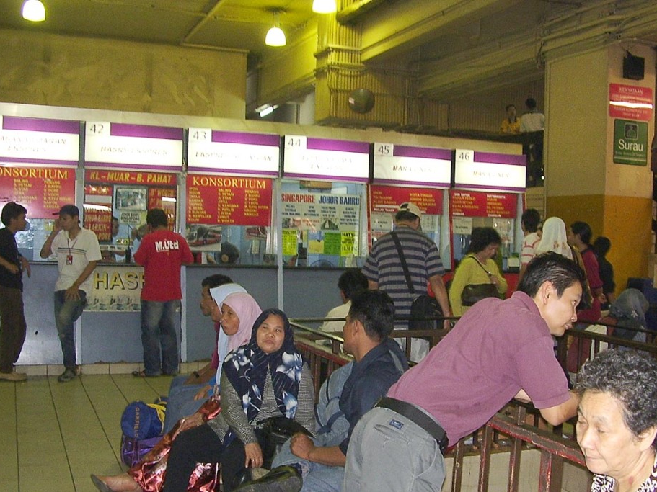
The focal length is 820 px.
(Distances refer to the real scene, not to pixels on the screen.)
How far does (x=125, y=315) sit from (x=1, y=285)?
132cm

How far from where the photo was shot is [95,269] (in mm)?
8333

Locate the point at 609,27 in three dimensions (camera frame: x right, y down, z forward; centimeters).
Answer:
(351, -274, 1015)

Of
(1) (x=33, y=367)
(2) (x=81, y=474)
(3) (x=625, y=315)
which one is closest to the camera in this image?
(2) (x=81, y=474)

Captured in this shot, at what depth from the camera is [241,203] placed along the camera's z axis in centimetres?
897

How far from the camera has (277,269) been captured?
8.93 meters

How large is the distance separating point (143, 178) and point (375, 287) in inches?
131

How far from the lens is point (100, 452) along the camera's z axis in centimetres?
560

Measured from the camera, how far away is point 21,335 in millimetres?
7839

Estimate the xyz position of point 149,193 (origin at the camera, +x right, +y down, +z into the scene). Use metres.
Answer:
(-1.92, -0.56, 8.80)

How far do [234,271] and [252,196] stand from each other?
34.4 inches

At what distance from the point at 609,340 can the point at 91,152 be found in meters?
5.62

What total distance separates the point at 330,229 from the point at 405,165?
3.82 feet

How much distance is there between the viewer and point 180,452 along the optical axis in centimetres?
413

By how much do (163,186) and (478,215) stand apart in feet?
12.6

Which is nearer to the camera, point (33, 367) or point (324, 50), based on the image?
point (33, 367)

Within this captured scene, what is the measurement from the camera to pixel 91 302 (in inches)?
330

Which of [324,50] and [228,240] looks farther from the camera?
[324,50]

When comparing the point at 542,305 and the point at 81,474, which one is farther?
the point at 81,474

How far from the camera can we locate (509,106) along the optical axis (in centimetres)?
1597

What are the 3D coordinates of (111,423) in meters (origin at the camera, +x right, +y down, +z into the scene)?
(-1.69, 1.38, 6.38)

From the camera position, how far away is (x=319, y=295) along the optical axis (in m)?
9.13

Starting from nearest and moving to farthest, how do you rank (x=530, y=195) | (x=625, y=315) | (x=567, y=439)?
(x=567, y=439)
(x=625, y=315)
(x=530, y=195)
